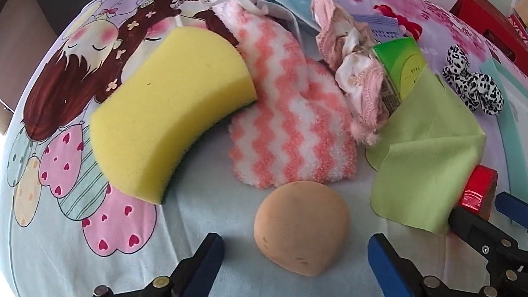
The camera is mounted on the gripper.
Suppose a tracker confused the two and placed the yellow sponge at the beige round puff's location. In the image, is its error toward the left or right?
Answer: right
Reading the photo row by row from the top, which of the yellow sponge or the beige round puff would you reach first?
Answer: the yellow sponge
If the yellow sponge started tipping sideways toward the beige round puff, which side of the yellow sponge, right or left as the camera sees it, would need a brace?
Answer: right
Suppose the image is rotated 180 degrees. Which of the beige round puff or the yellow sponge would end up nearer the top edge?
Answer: the beige round puff
